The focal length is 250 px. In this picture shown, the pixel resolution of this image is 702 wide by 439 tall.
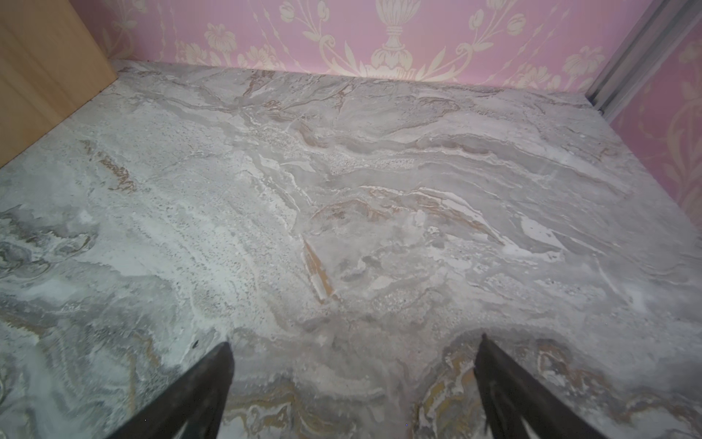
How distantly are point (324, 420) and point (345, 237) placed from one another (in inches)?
4.40

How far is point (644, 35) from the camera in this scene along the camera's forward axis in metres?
0.315

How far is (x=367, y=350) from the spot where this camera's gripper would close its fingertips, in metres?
0.068

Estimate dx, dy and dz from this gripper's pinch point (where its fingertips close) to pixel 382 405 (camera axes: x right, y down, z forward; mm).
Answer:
(18, 50, 44)

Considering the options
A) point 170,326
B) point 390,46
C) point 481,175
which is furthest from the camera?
point 390,46

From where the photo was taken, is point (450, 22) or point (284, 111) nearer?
point (284, 111)

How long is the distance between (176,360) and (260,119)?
0.814 feet

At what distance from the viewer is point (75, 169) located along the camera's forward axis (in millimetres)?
249

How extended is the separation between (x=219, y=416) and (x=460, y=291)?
0.509 ft

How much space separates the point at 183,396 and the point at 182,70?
1.503 feet

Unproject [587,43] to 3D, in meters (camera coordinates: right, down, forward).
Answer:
(0.325, -0.221, 0.342)

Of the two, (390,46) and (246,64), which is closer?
(390,46)

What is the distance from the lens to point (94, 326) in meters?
0.162

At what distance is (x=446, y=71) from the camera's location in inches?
15.36

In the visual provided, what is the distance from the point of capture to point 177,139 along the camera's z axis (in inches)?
10.99

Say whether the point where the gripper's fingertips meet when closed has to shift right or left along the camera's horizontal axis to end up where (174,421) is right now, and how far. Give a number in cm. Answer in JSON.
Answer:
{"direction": "left", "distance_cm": 4.7}

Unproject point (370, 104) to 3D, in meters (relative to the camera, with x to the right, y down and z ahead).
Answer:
(0.023, -0.137, 0.328)

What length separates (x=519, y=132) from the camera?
0.294m

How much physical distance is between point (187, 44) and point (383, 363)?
1.731ft

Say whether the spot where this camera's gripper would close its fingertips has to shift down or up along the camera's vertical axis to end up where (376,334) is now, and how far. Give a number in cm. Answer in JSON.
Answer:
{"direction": "down", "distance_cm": 2.3}

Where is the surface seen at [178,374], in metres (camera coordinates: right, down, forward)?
(-0.104, 0.089, 0.146)

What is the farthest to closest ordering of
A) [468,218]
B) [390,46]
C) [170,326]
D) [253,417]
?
[390,46]
[468,218]
[170,326]
[253,417]

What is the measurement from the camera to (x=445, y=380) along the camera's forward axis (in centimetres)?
14.6

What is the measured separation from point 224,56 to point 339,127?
0.279m

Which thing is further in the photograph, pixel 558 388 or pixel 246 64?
pixel 246 64

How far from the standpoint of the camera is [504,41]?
35.2 centimetres

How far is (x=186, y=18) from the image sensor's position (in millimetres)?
383
